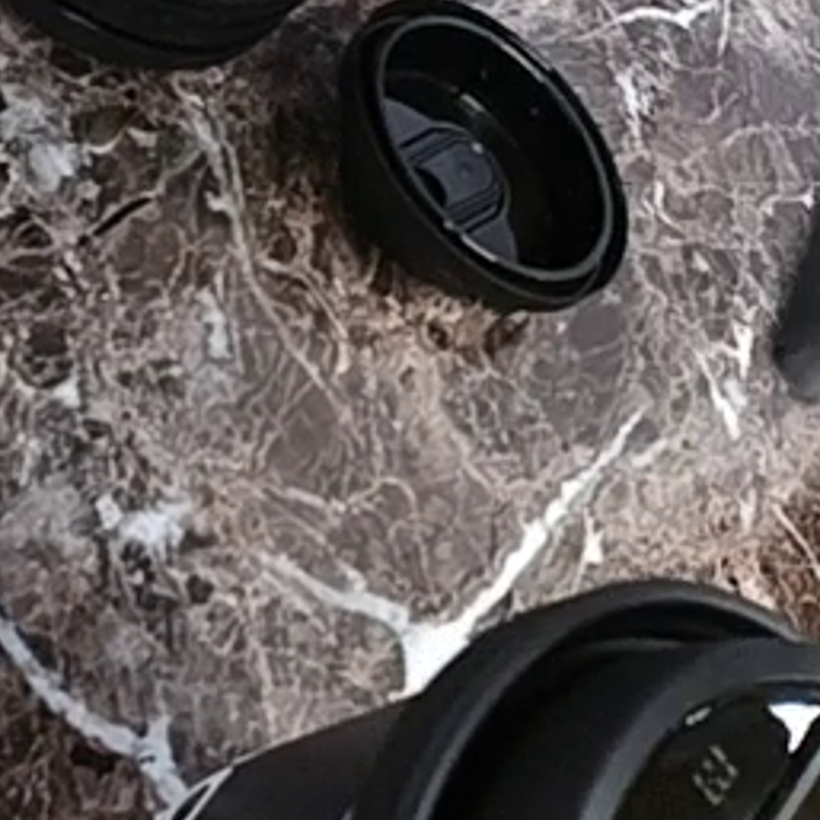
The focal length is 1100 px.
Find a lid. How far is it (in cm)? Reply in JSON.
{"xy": [480, 173], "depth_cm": 28.2}
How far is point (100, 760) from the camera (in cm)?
18.4
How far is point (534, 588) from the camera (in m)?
0.255
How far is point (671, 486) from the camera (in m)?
0.294
